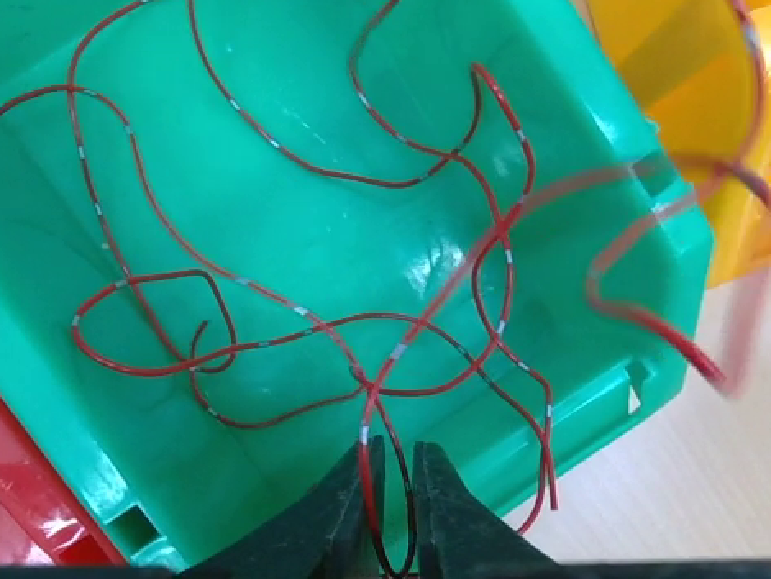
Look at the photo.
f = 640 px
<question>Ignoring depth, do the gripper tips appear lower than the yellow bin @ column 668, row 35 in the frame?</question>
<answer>yes</answer>
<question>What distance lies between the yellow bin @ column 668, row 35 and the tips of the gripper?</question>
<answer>11.0cm</answer>
